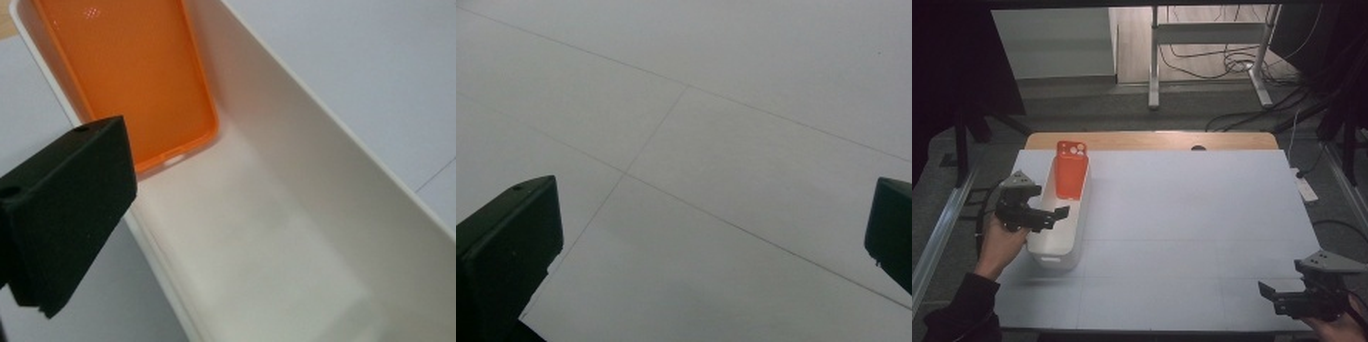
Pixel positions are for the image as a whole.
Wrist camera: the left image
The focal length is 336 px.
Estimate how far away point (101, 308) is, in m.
0.180
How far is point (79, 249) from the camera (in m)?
0.067
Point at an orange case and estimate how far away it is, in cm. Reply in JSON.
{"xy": [139, 64], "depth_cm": 20.0}
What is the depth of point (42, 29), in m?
0.172
